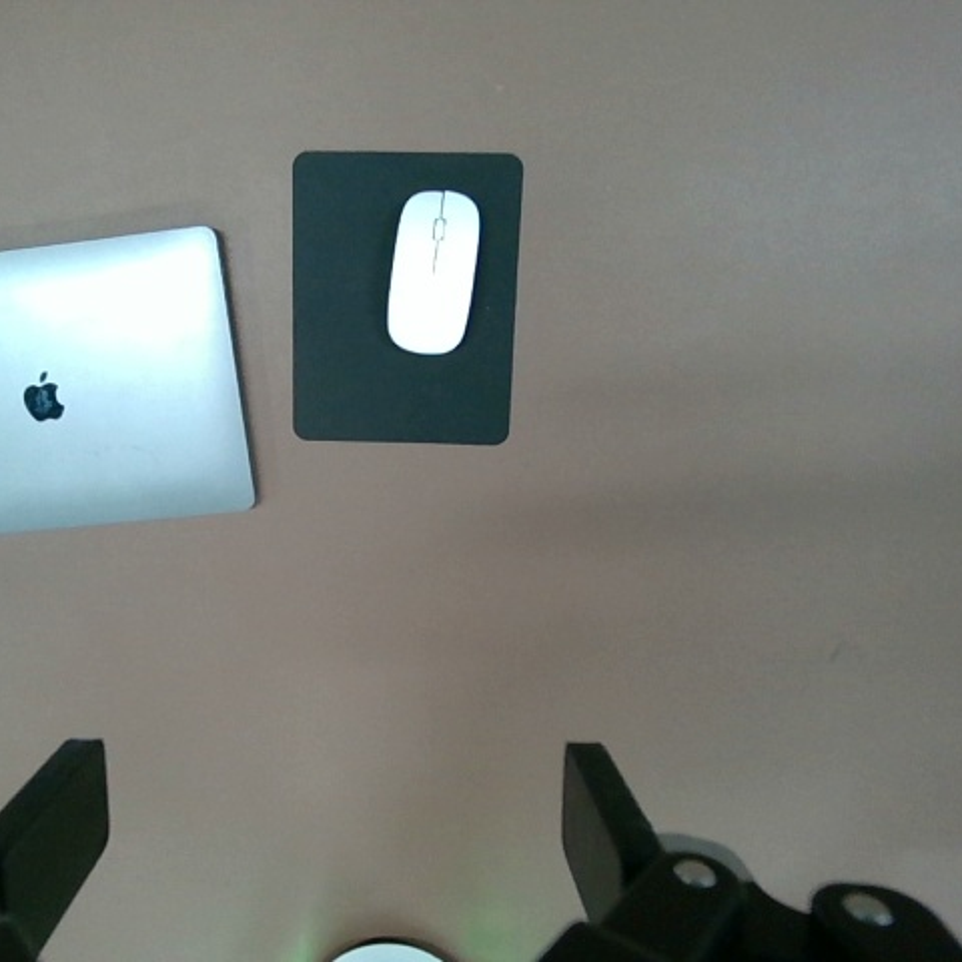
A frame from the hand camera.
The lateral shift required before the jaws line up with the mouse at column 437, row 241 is 5 cm to the right.
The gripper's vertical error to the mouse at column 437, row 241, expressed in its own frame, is 20 cm up.
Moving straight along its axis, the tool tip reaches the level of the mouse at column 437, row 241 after 40 cm.
